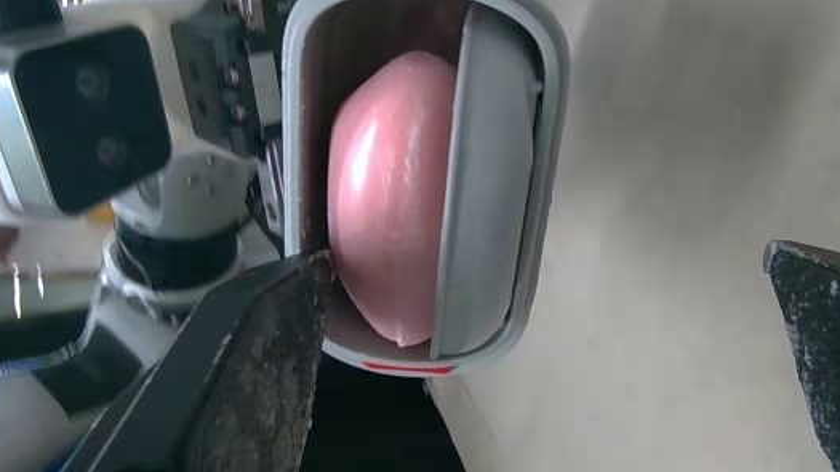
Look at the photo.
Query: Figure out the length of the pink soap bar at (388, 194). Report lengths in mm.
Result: 42 millimeters
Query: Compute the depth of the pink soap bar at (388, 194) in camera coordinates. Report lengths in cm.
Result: 9 centimeters
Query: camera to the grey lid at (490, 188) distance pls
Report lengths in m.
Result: 0.09 meters
